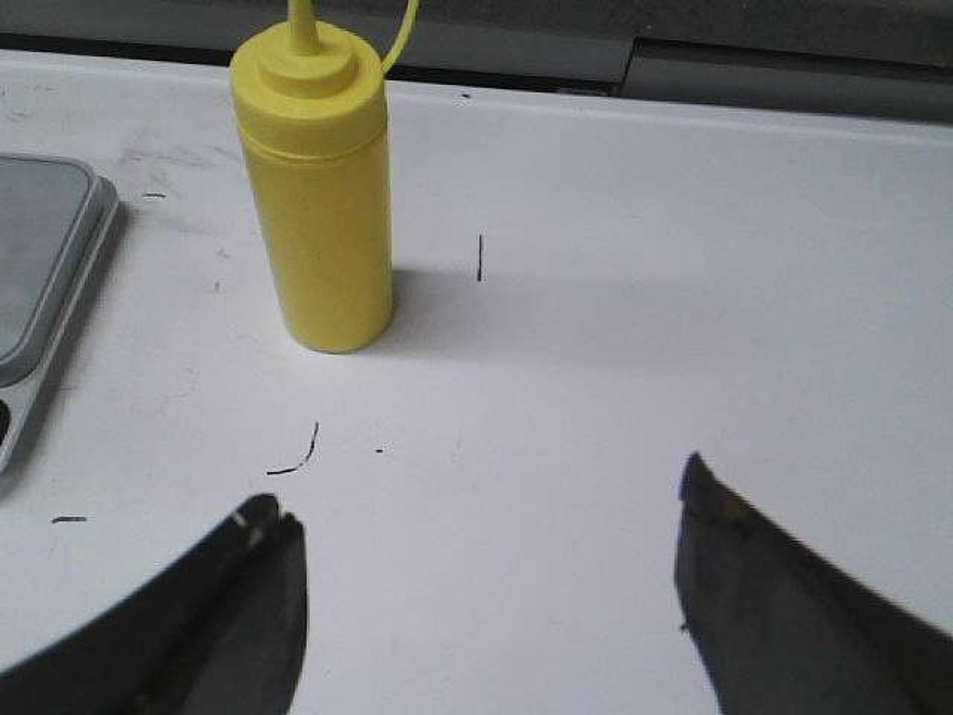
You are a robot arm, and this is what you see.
Tool tip up/down in camera frame to the bottle located at (306, 78) = up
lateral correction for the bottle located at (306, 78) = left
